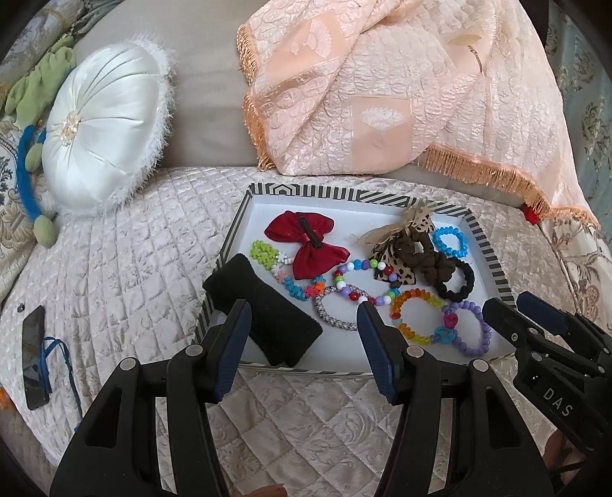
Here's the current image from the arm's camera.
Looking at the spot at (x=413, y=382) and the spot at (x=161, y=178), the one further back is the spot at (x=161, y=178).
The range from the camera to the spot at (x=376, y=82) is 29.4 cm.
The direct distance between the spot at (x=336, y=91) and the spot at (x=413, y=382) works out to 39.9 cm.
